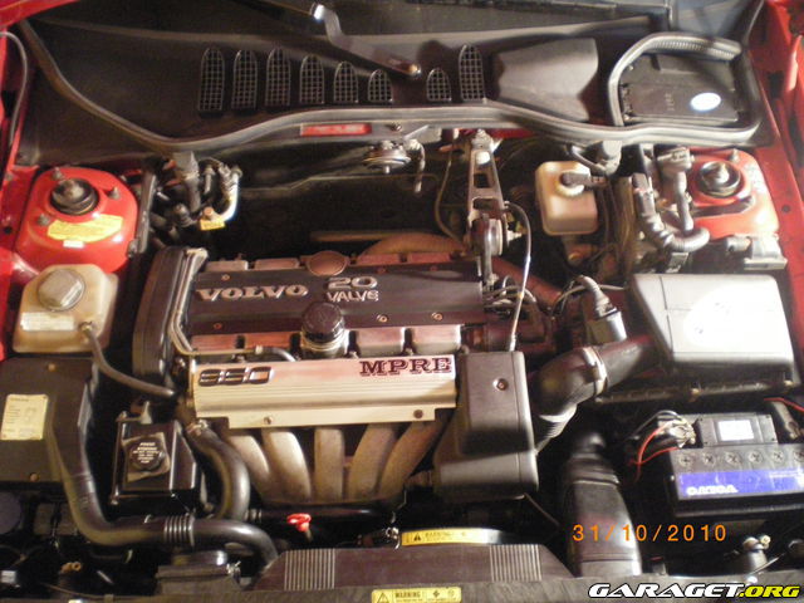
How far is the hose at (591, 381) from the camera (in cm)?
139.0
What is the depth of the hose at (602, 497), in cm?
133.0
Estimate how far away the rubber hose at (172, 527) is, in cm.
132.0
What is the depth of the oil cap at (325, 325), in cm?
129.5
